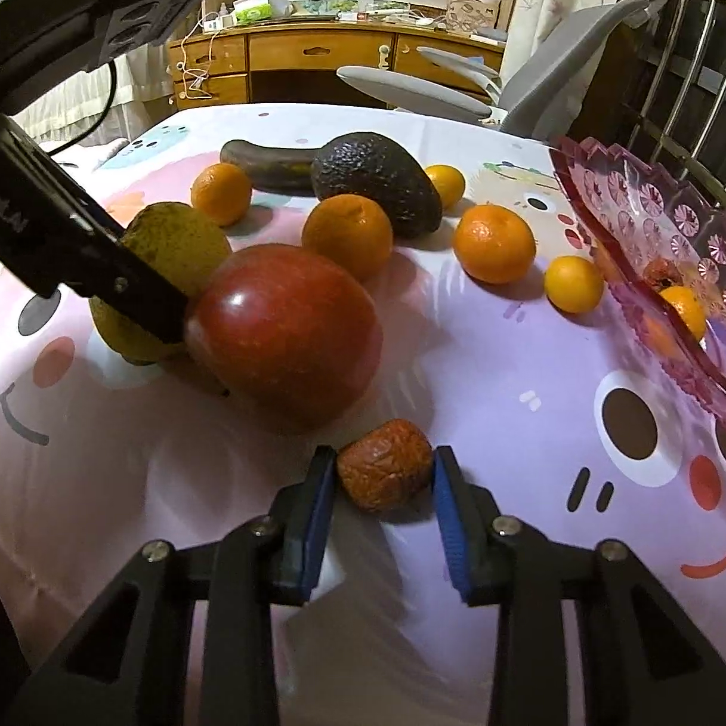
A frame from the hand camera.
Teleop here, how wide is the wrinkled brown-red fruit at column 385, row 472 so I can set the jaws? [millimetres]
I'd estimate 30 millimetres.

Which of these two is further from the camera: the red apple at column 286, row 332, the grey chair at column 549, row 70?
The grey chair is deeper.

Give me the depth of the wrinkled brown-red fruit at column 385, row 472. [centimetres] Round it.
The camera is 11 centimetres from the wrinkled brown-red fruit at column 385, row 472.

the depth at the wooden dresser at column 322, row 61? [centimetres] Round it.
The wooden dresser at column 322, row 61 sits about 87 centimetres away.

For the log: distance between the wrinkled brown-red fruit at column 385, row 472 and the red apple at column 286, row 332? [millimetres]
It's about 50 millimetres.

